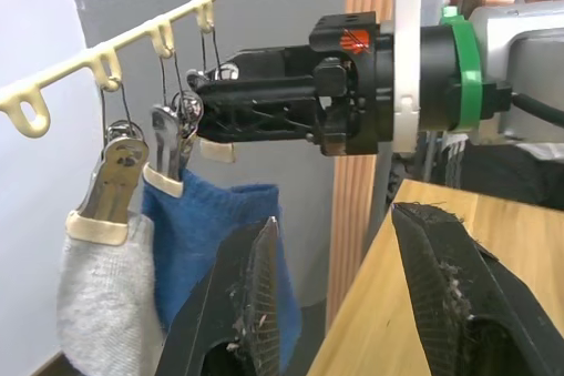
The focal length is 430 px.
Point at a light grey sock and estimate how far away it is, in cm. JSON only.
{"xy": [109, 323], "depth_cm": 15.0}
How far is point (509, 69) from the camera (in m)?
0.18
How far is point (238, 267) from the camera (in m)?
0.08
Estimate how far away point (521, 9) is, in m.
0.19
